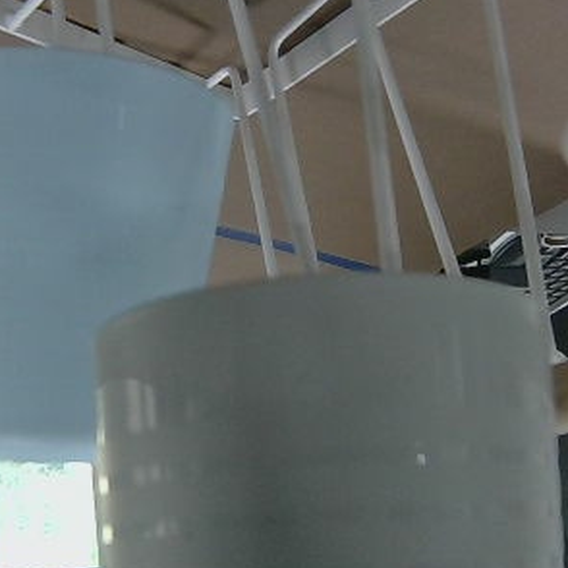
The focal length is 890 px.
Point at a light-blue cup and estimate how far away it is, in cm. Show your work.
Position in the image: (70, 248)
Edge pixels: (74, 51), (74, 460)
Span in pixels = 460 - 51 = 409 px
Physical span ≈ 8.4 cm
Depth = focal length * physical span / span in pixels = 890 * 8.4 / 409 = 18.3 cm
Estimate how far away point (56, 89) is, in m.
0.181
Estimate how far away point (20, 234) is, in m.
0.179
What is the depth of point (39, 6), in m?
0.299
